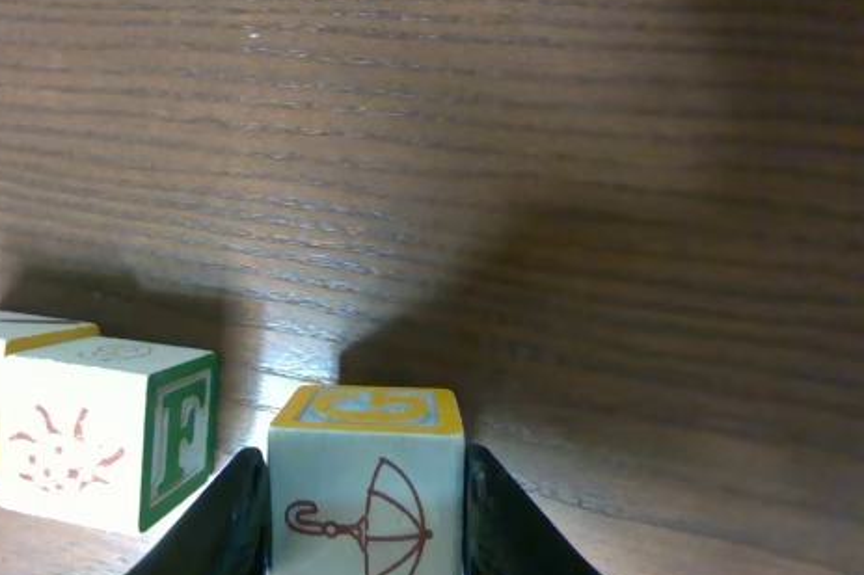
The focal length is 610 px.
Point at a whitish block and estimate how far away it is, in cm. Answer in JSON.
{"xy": [108, 401], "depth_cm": 10.8}
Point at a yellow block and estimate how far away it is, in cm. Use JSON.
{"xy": [328, 408], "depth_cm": 9.9}
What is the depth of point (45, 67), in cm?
14.3
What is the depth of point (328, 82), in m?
0.13
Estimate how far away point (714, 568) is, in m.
0.12
